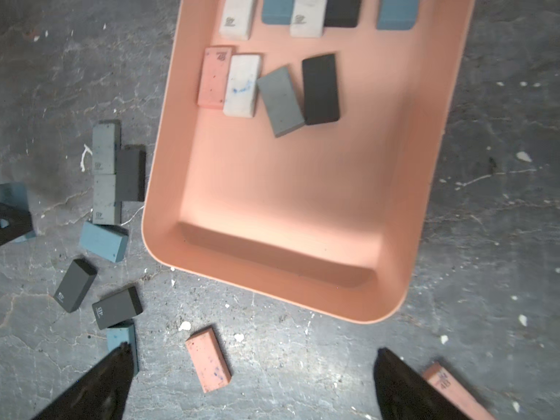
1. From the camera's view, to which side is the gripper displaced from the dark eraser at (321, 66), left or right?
left
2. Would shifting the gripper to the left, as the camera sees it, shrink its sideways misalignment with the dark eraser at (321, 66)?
no
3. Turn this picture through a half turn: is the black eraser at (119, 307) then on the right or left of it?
right
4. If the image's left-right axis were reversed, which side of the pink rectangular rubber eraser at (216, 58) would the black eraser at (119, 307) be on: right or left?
right
